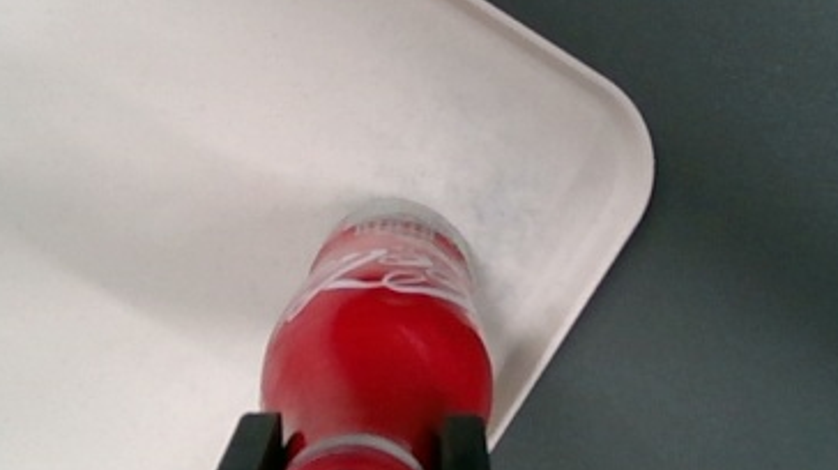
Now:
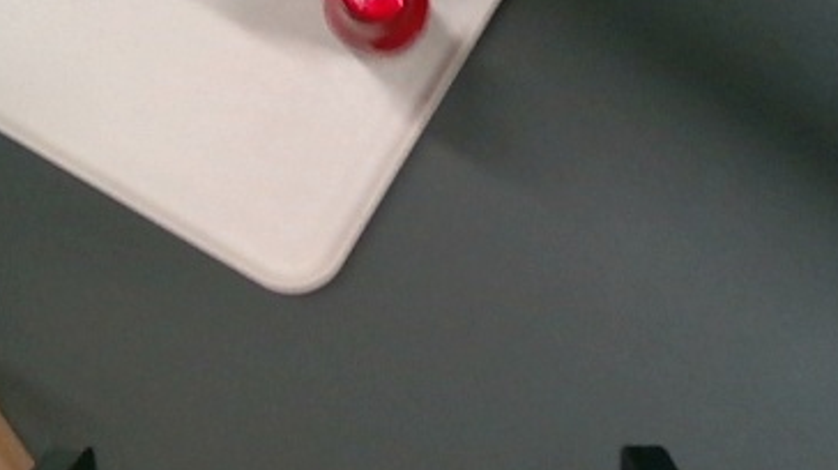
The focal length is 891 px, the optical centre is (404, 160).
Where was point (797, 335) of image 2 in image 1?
out of view
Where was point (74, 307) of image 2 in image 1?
out of view
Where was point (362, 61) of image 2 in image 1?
hidden
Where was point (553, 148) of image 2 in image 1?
out of view
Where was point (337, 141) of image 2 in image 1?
out of view
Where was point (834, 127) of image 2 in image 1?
out of view
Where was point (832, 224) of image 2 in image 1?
out of view
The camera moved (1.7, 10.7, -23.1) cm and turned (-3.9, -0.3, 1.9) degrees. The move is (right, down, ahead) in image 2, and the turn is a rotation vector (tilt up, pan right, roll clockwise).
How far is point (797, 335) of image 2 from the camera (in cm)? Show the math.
Same point in image 1: out of view, so can't triangulate
Estimated depth ≈ 56.9 cm
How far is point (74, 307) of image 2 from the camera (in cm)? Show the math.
Same point in image 1: out of view, so can't triangulate
Estimated depth ≈ 55.0 cm
